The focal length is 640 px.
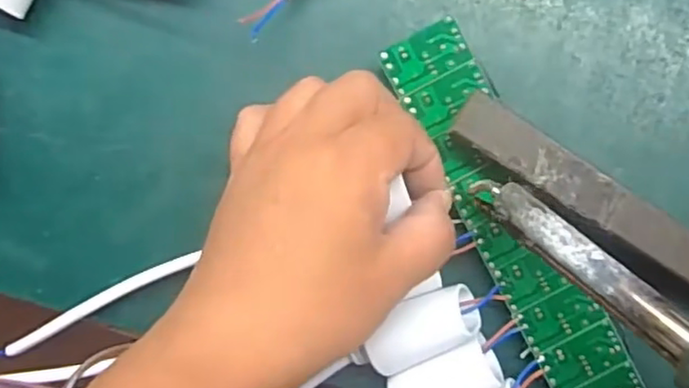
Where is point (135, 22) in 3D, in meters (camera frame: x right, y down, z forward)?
(-0.085, -0.071, 0.286)

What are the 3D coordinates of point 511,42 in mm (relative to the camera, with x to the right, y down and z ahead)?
(74, -67, 275)

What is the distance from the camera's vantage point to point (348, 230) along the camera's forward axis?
212mm

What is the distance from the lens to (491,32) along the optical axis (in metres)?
0.276

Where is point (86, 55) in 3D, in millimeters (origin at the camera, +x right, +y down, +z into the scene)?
(-104, -58, 289)

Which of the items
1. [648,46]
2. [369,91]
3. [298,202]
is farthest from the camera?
[648,46]

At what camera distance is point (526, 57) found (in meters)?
0.274

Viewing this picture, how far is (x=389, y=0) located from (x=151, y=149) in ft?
0.392

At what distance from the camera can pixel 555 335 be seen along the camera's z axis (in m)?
0.266

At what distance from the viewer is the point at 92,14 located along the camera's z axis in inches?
11.32

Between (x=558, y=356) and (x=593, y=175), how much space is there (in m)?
0.080

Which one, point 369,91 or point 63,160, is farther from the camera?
point 63,160

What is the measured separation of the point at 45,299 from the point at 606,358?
235mm

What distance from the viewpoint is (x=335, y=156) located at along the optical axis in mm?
217

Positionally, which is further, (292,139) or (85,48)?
(85,48)

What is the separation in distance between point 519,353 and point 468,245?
0.177 ft

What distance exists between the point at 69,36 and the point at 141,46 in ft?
0.097

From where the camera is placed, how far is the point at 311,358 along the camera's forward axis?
0.211 metres

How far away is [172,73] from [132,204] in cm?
5.7

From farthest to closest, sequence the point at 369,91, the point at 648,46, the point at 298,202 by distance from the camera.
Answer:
the point at 648,46 > the point at 369,91 > the point at 298,202

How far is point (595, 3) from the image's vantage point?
0.896 ft

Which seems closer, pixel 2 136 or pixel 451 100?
pixel 451 100

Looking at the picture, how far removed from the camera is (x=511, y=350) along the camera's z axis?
0.275 meters
